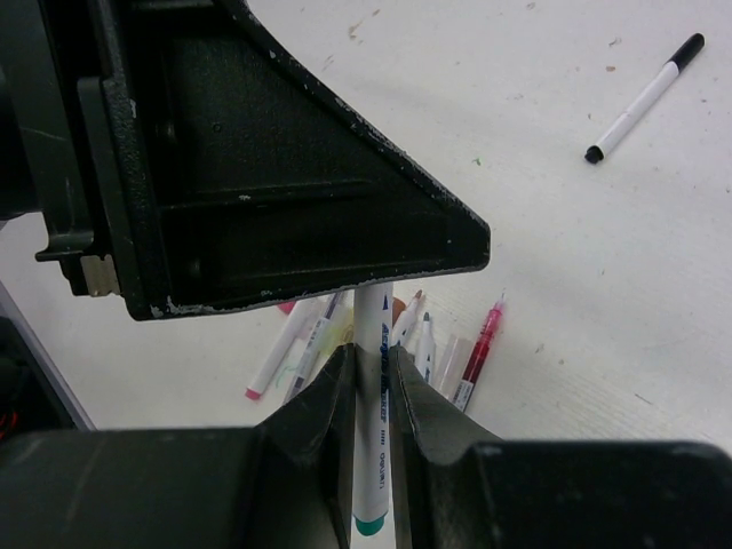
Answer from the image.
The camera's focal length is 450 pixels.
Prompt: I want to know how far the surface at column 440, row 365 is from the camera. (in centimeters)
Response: The depth is 30.5 centimeters.

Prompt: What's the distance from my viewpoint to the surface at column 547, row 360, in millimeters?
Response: I'd say 285 millimeters.

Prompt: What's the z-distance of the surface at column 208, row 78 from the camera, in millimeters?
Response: About 94 millimeters.

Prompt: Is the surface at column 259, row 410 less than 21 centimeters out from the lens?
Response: No

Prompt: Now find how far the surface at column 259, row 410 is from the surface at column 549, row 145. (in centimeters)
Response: My estimate is 30.0 centimeters.

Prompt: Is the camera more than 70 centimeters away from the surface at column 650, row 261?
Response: No

